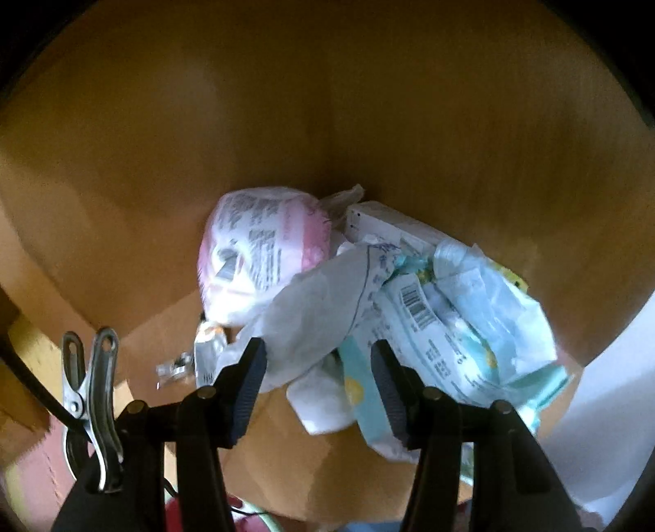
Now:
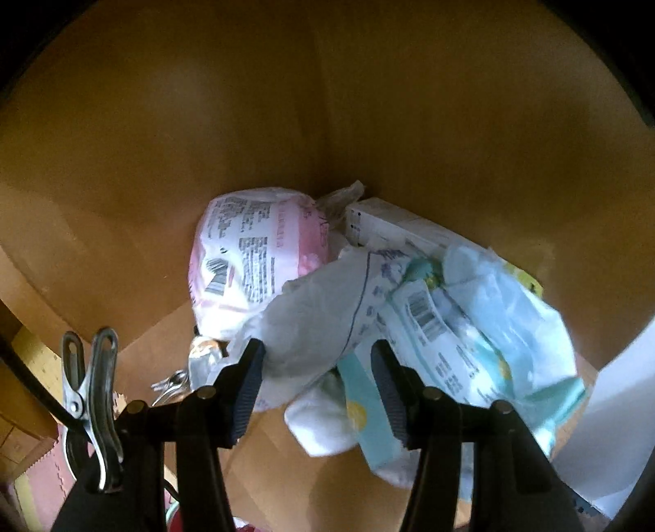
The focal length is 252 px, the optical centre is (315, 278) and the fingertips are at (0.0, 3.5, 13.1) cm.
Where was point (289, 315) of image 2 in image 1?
[294, 305]
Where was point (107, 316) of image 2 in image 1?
[116, 299]
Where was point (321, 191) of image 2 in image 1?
[323, 191]
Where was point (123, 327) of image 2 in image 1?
[131, 312]
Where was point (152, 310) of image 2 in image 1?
[162, 296]
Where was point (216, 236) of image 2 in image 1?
[227, 228]
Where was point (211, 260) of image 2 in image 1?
[222, 250]
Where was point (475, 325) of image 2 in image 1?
[463, 318]
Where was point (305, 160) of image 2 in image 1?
[306, 159]
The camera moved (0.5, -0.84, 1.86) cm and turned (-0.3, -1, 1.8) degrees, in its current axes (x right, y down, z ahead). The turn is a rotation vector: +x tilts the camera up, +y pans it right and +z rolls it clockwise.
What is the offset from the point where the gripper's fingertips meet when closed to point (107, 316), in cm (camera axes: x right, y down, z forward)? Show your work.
In image 1: (116, 299)
Lens distortion: too large to triangulate
Depth ~ 20.4 cm
Right of the camera ~ -23.0 cm
Down from the camera ~ 4.1 cm
From the fingertips = (right, down, depth) - fingertips = (-23.0, 4.1, 20.4) - (0.0, 3.5, 13.1) = (-23.0, 0.6, 7.3) cm
Between the fingers? no
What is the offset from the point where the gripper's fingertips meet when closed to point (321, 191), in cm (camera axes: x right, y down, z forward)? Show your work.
In image 1: (323, 191)
Lens distortion: small
With the camera's turn undone = (323, 191) rotated by (0.3, 1, -1.8) degrees = (325, 189)
Shift in x = 325 - 321 = 4 px, too small to triangulate
Depth ~ 31.3 cm
Right of the camera ~ 0.7 cm
Down from the camera ~ -11.3 cm
From the fingertips = (right, down, depth) - fingertips = (0.7, -11.3, 31.3) - (0.0, 3.5, 13.1) = (0.7, -14.8, 18.2) cm
Between the fingers? no
